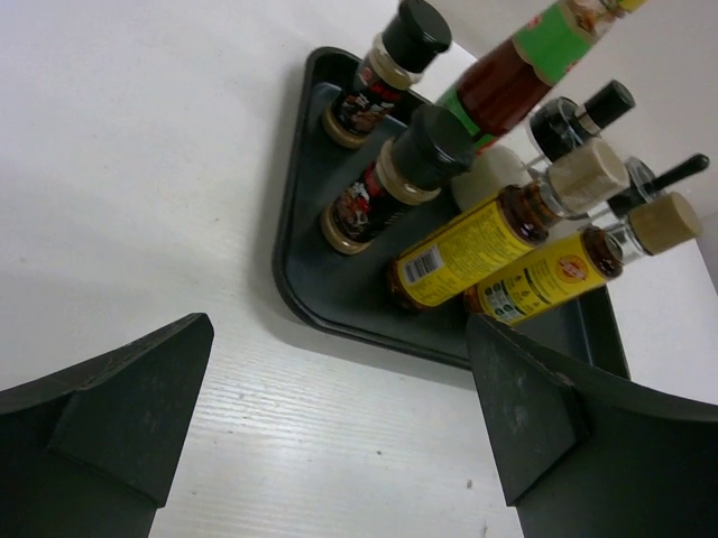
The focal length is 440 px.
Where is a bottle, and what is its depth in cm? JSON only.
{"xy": [417, 34], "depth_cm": 25.8}
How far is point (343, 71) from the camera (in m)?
0.354
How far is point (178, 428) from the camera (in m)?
0.125
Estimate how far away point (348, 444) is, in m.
0.241
